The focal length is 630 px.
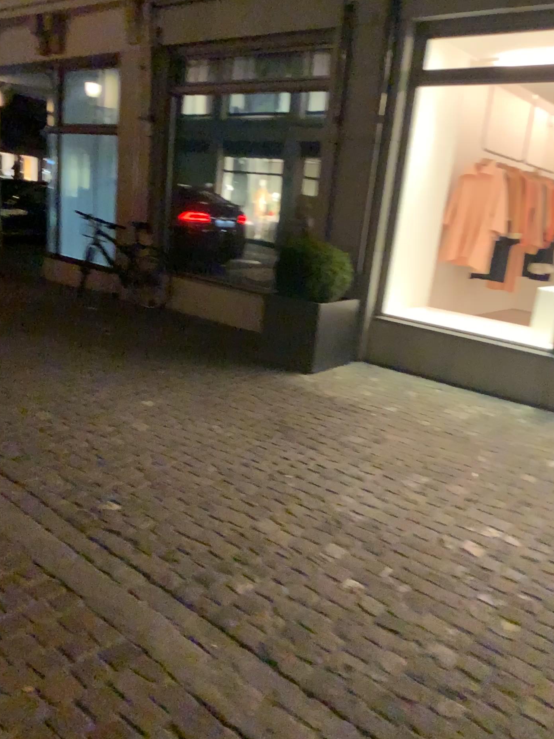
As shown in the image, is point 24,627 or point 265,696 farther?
point 24,627

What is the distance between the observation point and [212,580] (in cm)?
235

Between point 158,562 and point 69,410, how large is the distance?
172cm

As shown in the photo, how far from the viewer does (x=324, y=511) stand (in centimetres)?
291

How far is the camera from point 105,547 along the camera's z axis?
2.51m

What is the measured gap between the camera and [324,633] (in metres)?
2.11

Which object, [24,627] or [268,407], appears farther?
[268,407]

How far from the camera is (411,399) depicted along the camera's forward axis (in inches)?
185

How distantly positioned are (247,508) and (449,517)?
944 millimetres

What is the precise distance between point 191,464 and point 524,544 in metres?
1.65

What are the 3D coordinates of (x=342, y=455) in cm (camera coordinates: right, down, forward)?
(37, 49, 356)

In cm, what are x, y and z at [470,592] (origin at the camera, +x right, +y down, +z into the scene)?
(73, 84, 238)

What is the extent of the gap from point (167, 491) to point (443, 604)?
136 centimetres

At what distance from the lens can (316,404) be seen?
4.36 metres

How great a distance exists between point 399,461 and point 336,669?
1.71m

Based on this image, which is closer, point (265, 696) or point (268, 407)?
point (265, 696)

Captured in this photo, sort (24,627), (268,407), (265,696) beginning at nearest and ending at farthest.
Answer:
(265,696), (24,627), (268,407)

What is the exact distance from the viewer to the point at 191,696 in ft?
5.89

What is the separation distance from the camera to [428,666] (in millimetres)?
1986

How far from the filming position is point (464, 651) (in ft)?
6.77

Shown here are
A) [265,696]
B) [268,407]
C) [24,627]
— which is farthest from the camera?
[268,407]

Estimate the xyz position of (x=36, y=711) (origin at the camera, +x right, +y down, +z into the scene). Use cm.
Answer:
(-64, 91, 168)

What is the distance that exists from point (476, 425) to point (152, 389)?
223 cm
